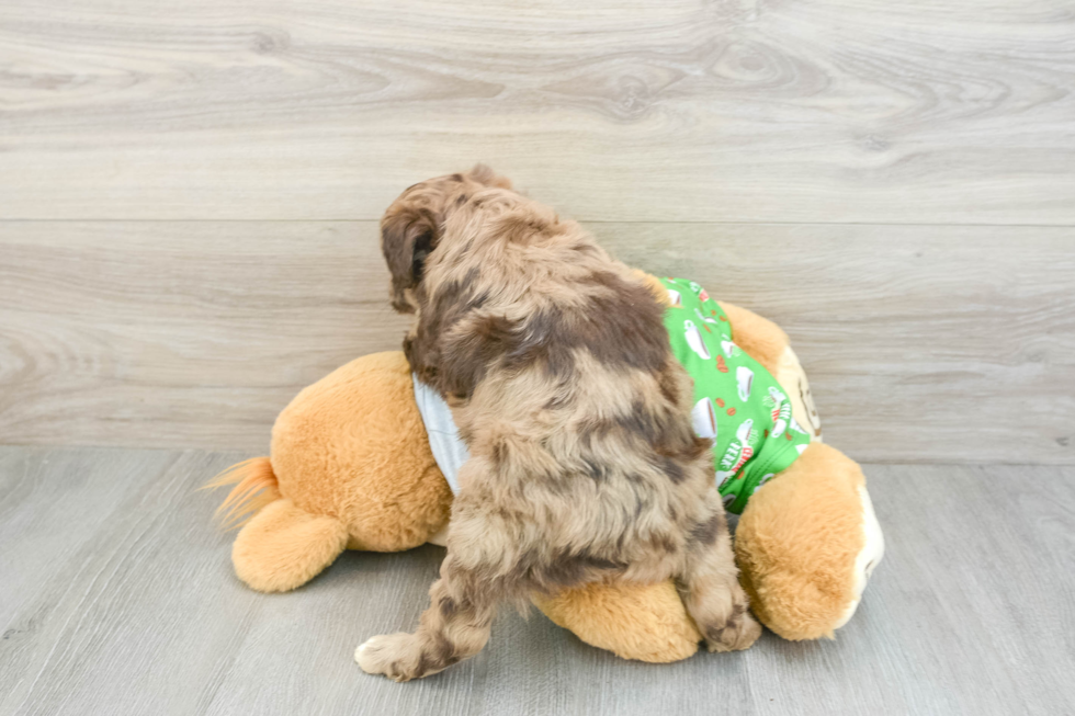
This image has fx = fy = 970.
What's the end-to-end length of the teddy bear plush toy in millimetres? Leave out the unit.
441
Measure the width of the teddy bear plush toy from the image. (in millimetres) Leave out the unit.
247
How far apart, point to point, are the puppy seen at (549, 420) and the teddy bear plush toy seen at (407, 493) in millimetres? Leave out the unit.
166
